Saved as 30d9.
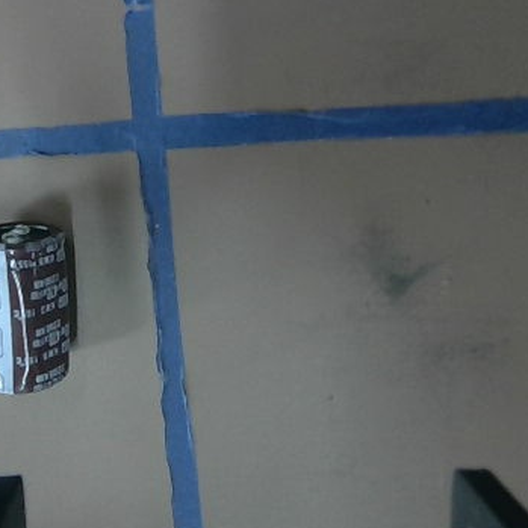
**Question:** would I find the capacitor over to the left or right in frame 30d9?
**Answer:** left

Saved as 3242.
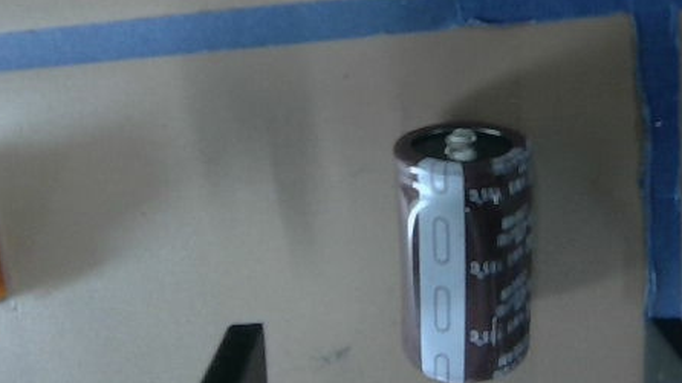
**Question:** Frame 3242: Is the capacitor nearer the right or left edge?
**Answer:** right

